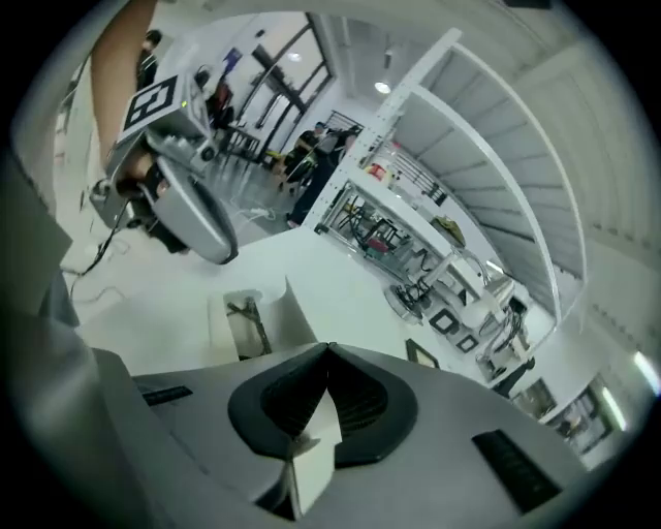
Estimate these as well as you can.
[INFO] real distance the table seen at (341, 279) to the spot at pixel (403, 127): 87.9 cm
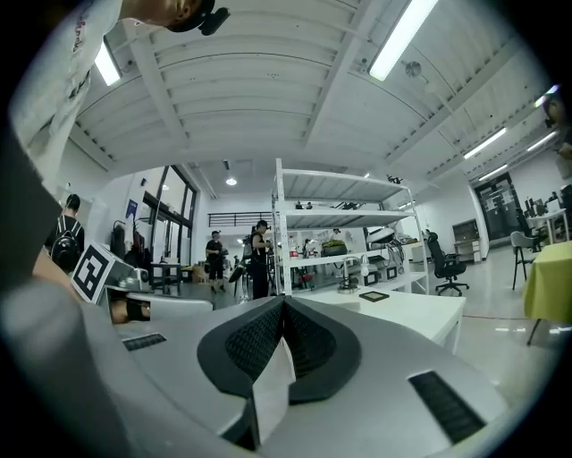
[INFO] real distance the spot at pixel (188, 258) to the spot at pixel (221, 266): 301.3 cm
